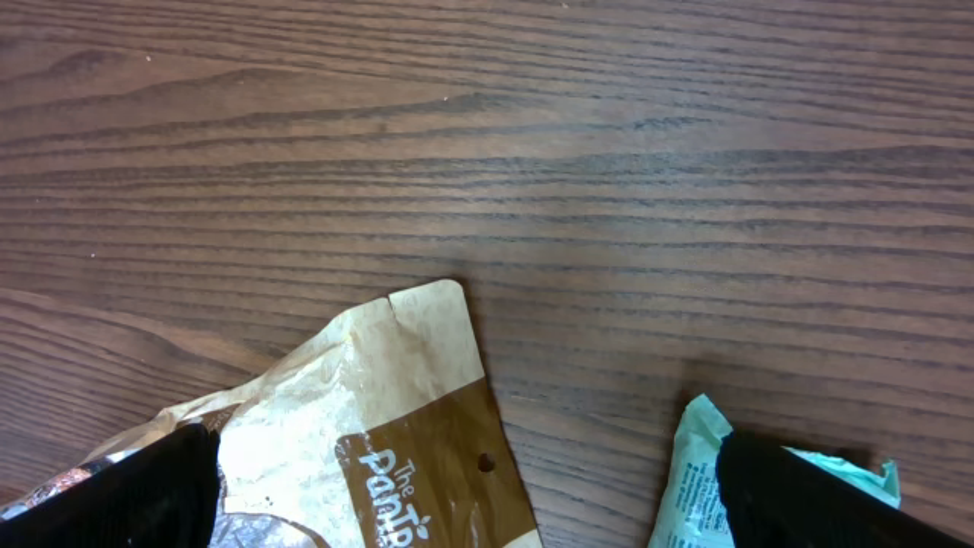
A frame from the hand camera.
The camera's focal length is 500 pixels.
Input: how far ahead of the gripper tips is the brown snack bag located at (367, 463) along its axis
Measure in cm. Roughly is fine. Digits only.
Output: 6
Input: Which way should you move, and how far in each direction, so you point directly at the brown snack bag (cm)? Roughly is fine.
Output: 4 left / 7 down
